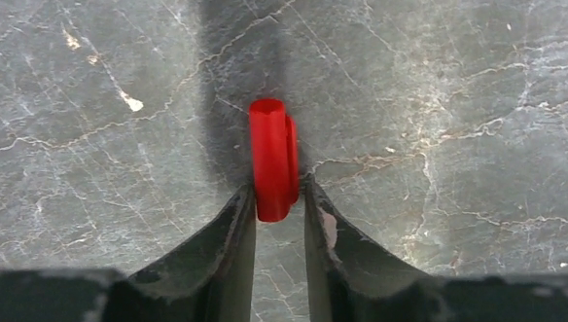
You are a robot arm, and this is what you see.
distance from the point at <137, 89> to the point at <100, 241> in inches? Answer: It's about 2.7 inches.
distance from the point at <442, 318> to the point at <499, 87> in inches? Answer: It's about 4.6 inches.
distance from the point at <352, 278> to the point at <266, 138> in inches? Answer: It's about 2.6 inches.
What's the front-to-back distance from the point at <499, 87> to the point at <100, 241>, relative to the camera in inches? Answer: 1.3 inches behind.
